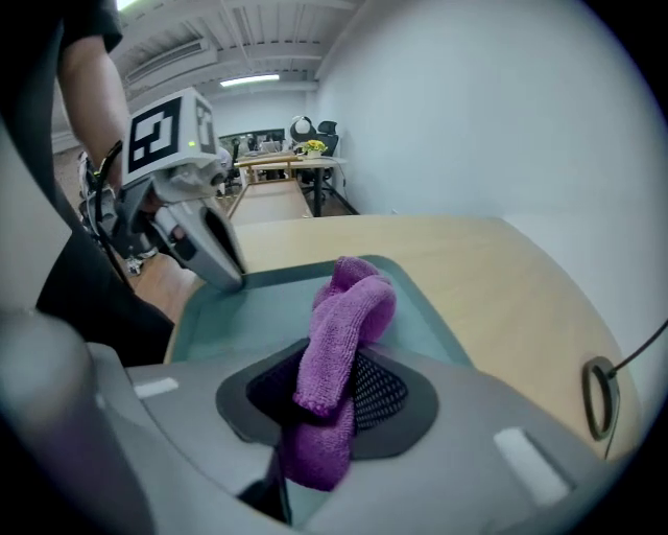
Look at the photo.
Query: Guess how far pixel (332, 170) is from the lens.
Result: 2442 mm
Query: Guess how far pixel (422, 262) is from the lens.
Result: 207 mm
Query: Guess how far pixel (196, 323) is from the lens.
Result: 122 mm
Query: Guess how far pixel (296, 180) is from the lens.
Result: 858 mm
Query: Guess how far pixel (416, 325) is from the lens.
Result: 137 mm
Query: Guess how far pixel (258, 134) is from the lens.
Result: 2582 mm
